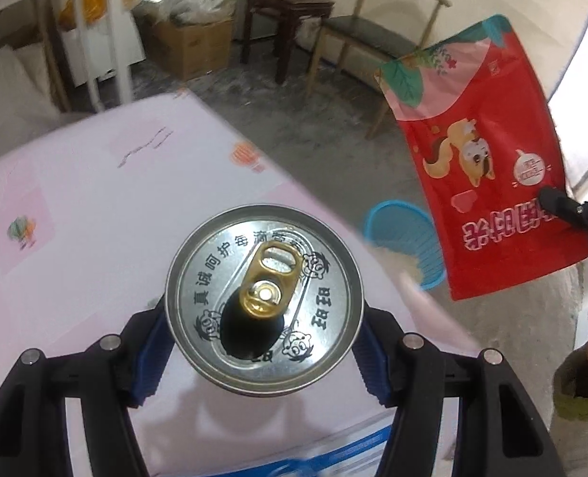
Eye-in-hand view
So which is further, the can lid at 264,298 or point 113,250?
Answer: I'd go with point 113,250.
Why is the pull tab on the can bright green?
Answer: The pull tab isn't green; it is gold.
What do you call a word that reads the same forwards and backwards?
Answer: A word that reads the same in both directions is called a palindrome.
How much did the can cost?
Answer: The photo can't show what the can cost.
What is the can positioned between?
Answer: The two black gripper jaws
